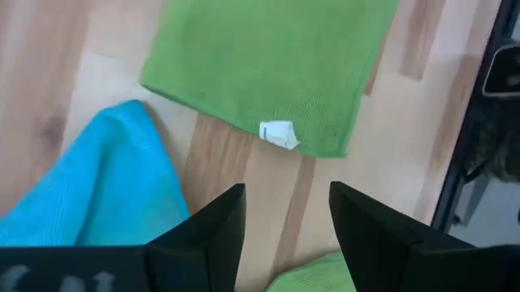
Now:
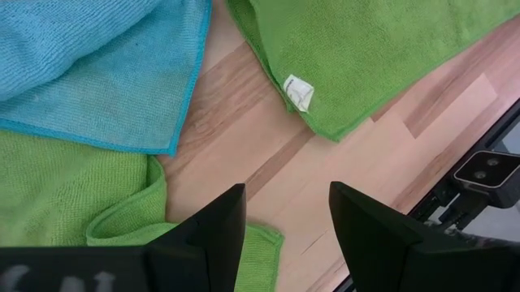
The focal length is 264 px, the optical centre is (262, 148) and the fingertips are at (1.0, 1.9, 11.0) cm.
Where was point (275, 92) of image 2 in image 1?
[258, 139]
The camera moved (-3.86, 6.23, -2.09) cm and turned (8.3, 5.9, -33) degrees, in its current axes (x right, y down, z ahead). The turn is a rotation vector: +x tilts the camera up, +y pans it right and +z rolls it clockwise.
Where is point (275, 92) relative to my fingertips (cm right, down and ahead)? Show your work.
Match in image 1: (258, 139)
Lens distortion: small
Corrected for the turn = (258, 139) rotated by (-8.3, -5.9, 33) degrees = (227, 167)
Shift in y = 167 - 92 = 75 px
Pixels from centre = 167 - 148 = 19 px
Depth = (focal length * move down - pixels from centre * move ahead) / shift = (264 * 6.23 - 19 * (-2.09)) / 75 = (1644.72 - (-39.71)) / 75 = 1684.43 / 75 = 22.5 cm
Right of the camera = (x - centre x) * depth / focal length = (275 - 262) * 22.5 / 264 = 1.1 cm
Down from the camera = (y - centre y) * depth / focal length = (92 - 148) * 22.5 / 264 = -4.8 cm
From the fingertips = (right, down, depth) - fingertips = (1.1, -4.8, 22.5) - (1.0, 1.9, 11.0) = (0.1, -6.7, 11.5) cm
Between the fingers? no
